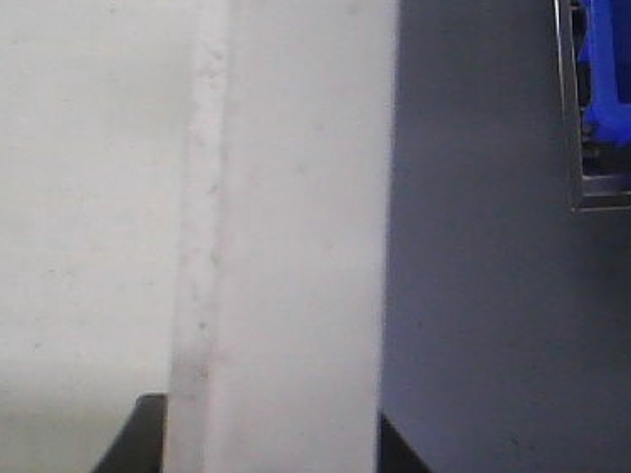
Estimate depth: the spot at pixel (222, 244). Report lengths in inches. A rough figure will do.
Approx. 3 inches
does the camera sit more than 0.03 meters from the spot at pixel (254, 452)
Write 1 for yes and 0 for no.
1
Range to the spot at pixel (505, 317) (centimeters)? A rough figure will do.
Approx. 106 centimeters
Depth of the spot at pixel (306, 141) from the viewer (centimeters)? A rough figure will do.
Approx. 8 centimeters
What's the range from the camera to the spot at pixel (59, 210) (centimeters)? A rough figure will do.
Approx. 35 centimeters
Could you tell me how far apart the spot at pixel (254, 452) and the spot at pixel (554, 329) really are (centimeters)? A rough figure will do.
Approx. 104 centimeters
